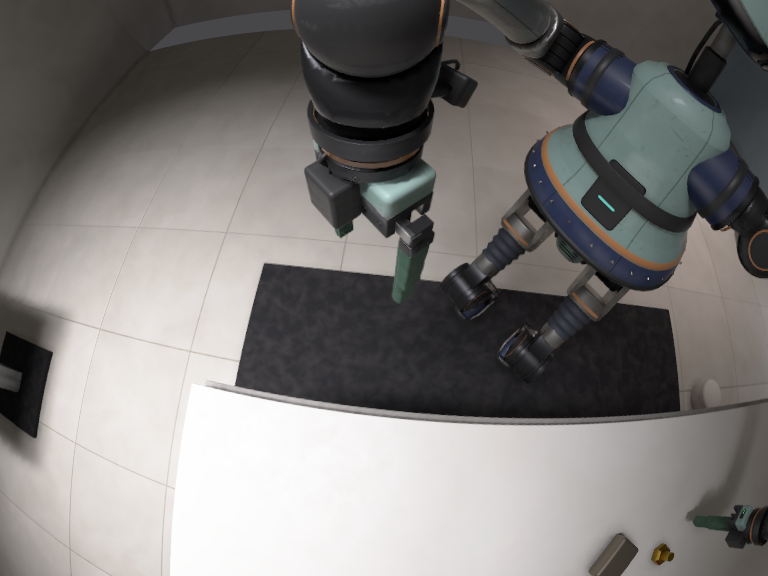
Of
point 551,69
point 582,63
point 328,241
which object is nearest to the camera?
point 582,63

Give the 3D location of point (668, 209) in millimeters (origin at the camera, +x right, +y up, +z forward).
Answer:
(429, 118, 389)

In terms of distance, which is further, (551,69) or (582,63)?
(551,69)

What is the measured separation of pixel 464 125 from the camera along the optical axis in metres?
1.91

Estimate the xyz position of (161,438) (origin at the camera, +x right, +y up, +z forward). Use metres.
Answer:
(-0.934, -0.632, 1.149)

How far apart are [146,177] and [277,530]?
2120mm

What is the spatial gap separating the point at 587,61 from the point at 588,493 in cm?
69.7

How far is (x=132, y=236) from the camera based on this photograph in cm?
154.3

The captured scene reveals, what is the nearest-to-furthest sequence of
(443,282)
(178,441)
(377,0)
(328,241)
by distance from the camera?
(377,0) < (443,282) < (178,441) < (328,241)

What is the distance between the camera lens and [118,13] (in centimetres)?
186.2

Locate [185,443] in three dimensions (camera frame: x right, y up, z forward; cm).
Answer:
(-33.5, -26.2, 47.7)

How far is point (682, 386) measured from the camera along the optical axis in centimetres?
127.6

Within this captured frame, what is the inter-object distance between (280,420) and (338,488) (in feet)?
0.46

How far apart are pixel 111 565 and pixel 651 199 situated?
87.06 inches

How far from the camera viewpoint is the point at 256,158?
176.0cm

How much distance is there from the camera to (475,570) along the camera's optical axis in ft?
1.34

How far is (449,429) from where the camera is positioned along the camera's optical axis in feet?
1.67

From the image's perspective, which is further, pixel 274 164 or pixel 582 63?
pixel 274 164

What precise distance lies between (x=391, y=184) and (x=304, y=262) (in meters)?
1.36

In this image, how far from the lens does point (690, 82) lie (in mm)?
277

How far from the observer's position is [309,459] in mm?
482

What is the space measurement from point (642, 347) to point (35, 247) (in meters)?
3.72

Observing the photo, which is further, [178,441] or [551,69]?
[178,441]
